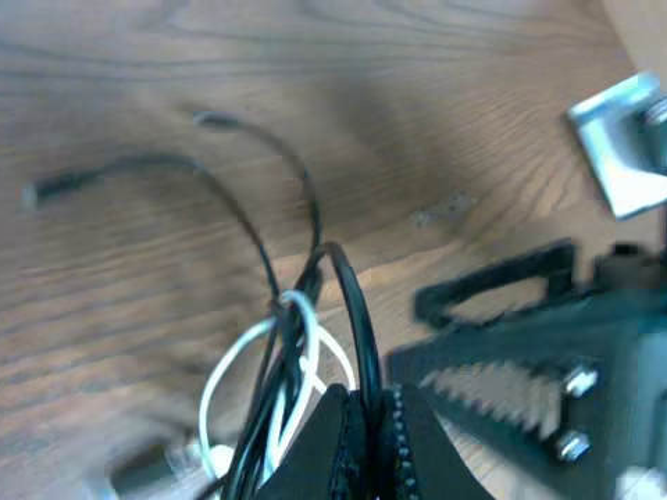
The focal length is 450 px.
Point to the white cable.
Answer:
(206, 400)

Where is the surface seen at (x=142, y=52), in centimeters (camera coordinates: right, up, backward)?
(-13.4, 14.0, -33.0)

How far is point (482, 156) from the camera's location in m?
0.456

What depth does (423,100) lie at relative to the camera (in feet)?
1.447

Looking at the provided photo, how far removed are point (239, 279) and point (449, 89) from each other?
0.304m

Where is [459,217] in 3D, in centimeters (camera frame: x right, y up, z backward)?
(11.8, 3.1, -41.6)

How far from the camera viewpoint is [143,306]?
283 millimetres

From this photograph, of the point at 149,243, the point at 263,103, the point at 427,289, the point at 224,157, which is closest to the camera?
the point at 427,289

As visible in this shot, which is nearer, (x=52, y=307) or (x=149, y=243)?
(x=52, y=307)

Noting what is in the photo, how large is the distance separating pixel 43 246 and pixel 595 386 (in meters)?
0.283

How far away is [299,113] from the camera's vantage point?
0.373 m

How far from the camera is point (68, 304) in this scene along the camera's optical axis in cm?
26.7

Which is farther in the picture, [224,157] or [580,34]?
[580,34]

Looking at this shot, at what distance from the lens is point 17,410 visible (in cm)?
24.4

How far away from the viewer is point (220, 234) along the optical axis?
0.316m

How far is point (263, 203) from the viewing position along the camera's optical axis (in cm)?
33.6

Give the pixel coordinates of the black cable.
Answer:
(259, 245)

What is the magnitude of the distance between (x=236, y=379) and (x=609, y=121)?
25.0 cm

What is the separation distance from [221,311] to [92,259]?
8.1 centimetres
